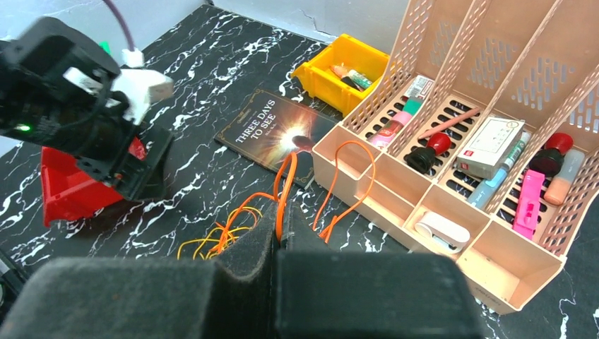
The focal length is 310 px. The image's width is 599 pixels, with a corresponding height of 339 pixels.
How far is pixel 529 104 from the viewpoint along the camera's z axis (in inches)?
19.83

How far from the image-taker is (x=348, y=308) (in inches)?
1.16

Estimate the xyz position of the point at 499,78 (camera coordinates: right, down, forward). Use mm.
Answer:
(335, -159, 509)

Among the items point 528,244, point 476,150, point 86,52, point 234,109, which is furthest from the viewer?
point 234,109

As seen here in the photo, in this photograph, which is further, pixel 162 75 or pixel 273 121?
pixel 273 121

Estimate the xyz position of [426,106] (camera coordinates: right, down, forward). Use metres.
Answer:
(0.206, -0.108, 0.497)

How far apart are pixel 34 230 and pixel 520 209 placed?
2.573 ft

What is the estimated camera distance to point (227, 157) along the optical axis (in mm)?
563

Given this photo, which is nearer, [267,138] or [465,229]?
[465,229]

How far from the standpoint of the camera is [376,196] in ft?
1.553

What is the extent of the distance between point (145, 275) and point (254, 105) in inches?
23.66

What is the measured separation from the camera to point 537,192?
1.523 ft

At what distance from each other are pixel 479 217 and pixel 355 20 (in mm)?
488

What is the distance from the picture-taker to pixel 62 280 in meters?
0.031

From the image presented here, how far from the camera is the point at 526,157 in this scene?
0.437 meters

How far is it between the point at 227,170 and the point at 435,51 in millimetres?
436

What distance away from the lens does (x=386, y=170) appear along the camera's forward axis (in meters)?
0.454

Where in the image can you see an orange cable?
[285, 186]
